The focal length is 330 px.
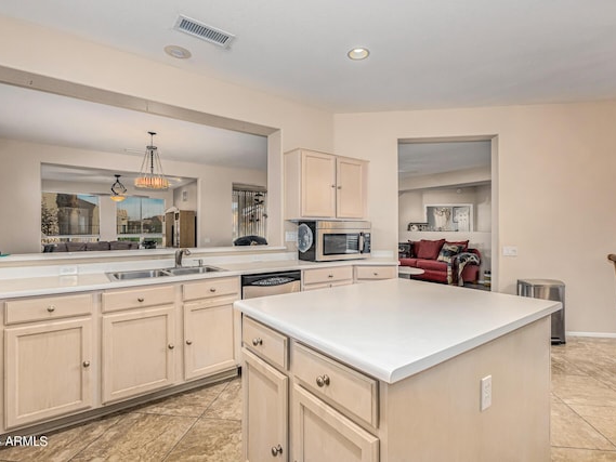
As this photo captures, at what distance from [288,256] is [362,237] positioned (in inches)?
33.2

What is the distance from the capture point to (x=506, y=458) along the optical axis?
1.20m

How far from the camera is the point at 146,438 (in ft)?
6.59

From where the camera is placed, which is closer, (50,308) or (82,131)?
(50,308)

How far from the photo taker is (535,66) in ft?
9.50

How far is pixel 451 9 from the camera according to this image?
213 centimetres

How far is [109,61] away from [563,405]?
4.20m

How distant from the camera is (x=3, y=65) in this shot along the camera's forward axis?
89.1 inches

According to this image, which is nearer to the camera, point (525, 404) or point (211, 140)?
point (525, 404)

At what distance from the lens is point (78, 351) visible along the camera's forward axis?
2081 millimetres

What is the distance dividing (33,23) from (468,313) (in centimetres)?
322

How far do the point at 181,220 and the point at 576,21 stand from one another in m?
7.36

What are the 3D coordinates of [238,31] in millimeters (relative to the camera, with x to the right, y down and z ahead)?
(-497, -1437, 2425)

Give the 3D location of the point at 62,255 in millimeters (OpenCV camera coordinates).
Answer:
(-1866, 189, 2601)

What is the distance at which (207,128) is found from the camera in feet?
15.7

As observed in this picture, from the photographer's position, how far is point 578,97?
11.7ft

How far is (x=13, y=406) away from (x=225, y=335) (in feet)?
4.09

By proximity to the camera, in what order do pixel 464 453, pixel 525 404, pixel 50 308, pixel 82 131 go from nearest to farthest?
pixel 464 453 < pixel 525 404 < pixel 50 308 < pixel 82 131

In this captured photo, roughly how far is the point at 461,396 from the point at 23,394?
2315 millimetres

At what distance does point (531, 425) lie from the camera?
1.32 m

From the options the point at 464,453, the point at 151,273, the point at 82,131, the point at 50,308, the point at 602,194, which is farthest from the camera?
the point at 82,131

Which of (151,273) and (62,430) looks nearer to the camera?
(62,430)

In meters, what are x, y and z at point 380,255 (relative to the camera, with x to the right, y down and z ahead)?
(0.89, 0.30, 4.06)
